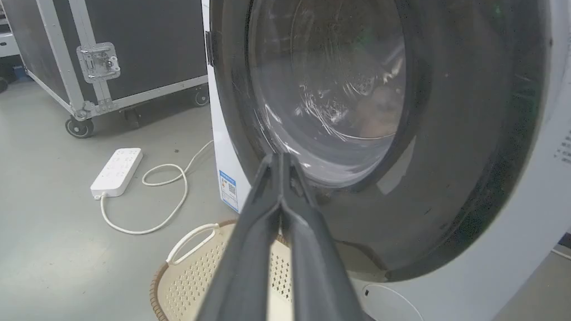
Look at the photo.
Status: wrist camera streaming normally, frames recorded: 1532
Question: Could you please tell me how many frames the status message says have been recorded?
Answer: 1532 frames

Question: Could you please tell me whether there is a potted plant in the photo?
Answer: No, there isn't.

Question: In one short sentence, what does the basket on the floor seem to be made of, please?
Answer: The basket seems to be made of plastic.

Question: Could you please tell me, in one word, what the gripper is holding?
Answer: Nothing

Question: Can you estimate how far the surface at column 121, row 285 is from the black wheeled flight case at column 141, row 14 (mm)? Answer in JSON.
Answer: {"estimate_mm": 908}

